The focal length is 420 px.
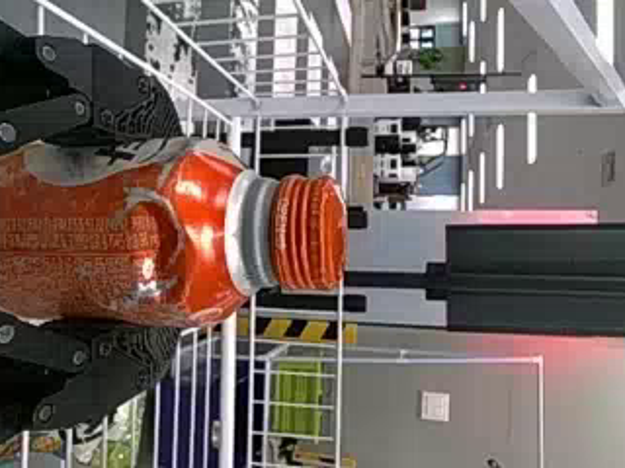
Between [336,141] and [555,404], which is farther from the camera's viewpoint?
[555,404]

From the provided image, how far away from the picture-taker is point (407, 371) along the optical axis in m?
1.94

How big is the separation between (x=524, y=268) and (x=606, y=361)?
953 mm

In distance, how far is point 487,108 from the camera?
1.071 feet

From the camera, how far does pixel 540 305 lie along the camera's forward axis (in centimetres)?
119.3

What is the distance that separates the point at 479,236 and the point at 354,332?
88.4 cm

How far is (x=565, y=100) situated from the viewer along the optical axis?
0.31 metres

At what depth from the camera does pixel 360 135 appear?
1.53 meters

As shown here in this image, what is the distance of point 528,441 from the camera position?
5.848 ft

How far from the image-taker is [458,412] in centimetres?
186.6

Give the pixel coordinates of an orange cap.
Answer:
[311, 233]

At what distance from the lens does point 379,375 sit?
6.444 feet

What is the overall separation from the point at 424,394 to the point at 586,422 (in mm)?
701

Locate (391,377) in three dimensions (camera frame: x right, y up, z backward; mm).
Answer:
(371, -668, -1951)

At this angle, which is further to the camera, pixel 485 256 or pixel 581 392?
pixel 581 392

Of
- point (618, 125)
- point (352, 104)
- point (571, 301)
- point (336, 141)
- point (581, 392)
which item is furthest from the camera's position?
point (618, 125)

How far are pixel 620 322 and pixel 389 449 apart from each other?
3.920 feet

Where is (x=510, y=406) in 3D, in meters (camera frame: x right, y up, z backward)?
(0.873, -0.761, -1.808)
